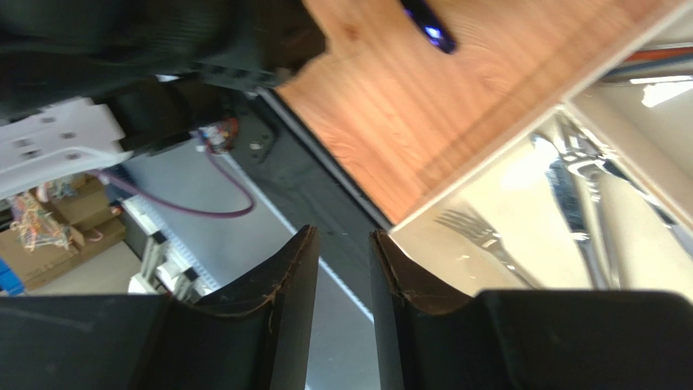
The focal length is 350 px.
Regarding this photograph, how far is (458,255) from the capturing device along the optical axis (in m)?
0.344

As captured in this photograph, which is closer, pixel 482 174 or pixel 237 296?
pixel 237 296

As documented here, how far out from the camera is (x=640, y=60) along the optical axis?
21.5 cm

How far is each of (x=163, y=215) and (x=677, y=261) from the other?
792 millimetres

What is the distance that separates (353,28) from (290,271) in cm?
27.9

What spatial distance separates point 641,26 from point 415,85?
0.499 ft

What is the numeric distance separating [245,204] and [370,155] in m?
0.253

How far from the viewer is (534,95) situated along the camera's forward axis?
259mm

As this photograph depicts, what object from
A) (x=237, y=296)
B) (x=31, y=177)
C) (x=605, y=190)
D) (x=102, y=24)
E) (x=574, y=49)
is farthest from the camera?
(x=31, y=177)

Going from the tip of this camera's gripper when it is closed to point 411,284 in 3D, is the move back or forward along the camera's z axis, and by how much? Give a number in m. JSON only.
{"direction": "back", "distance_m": 0.064}

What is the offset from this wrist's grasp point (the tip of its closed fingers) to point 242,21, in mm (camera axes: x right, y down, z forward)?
(-50, -105, 26)

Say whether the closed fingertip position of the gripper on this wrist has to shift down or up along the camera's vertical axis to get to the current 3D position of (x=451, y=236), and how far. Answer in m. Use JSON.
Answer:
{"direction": "down", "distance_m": 0.025}

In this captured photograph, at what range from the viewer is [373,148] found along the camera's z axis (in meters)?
0.363

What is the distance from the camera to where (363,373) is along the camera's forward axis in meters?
0.575

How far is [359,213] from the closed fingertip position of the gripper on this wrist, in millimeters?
269

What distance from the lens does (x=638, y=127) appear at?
0.752 ft

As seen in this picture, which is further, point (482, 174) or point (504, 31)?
point (482, 174)

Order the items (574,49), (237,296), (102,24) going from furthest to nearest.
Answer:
(574,49) > (102,24) > (237,296)

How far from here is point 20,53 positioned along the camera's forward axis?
0.370ft

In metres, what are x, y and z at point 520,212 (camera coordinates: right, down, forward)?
(0.156, 0.016, 0.304)

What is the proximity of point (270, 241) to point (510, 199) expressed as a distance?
0.362m

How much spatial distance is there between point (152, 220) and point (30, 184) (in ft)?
1.742

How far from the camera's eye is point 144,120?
34.1cm

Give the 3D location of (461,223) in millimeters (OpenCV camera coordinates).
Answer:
(117, 29, 342)

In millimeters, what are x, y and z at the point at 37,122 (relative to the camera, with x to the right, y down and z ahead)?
(-254, -60, 289)

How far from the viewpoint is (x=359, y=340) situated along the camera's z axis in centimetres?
53.8
